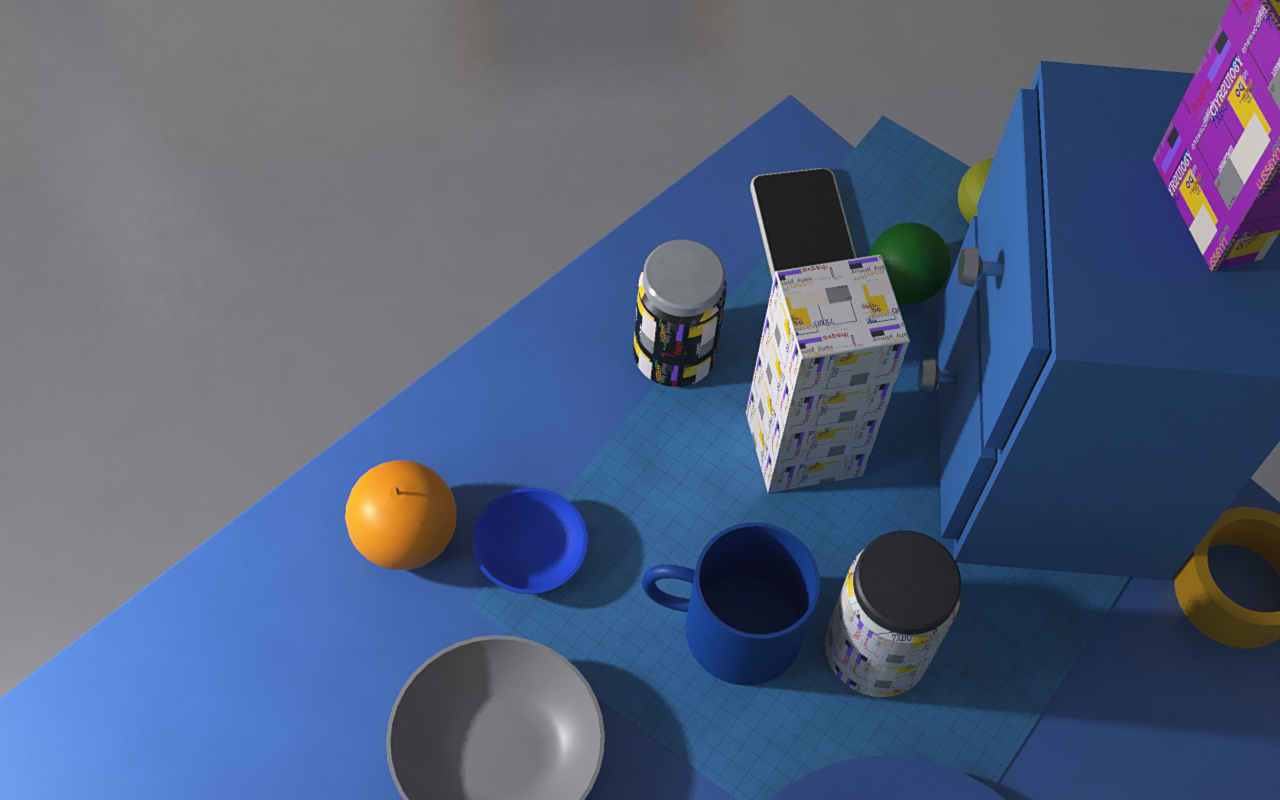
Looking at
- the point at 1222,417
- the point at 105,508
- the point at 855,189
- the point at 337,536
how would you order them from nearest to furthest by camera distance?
the point at 1222,417 → the point at 337,536 → the point at 855,189 → the point at 105,508

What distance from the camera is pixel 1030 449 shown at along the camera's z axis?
120.0 cm

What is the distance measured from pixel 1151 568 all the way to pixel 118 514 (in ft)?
4.05

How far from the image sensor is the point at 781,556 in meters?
1.30

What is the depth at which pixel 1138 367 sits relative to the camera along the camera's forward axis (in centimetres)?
109.6

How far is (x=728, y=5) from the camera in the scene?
2.49 m

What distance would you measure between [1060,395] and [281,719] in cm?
59.6

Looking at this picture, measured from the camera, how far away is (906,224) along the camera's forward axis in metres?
1.45

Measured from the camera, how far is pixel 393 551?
129.6 centimetres

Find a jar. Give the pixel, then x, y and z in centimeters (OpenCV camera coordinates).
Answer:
(679,313), at (3.0, -6.5, 133.3)

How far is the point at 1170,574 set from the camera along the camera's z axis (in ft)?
4.47

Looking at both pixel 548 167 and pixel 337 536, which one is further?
pixel 548 167

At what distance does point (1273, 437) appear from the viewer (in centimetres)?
116.3

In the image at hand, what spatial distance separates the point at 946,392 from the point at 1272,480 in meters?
0.95

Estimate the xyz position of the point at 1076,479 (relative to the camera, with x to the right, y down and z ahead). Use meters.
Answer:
(0.302, 0.055, 1.234)

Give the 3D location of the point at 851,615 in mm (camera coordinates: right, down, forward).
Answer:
(146, 149, 1230)

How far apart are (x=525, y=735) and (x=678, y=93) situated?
131.0cm
